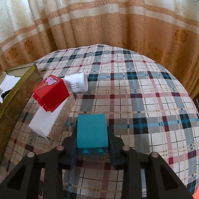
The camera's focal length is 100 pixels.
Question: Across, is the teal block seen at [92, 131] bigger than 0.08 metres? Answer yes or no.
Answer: No

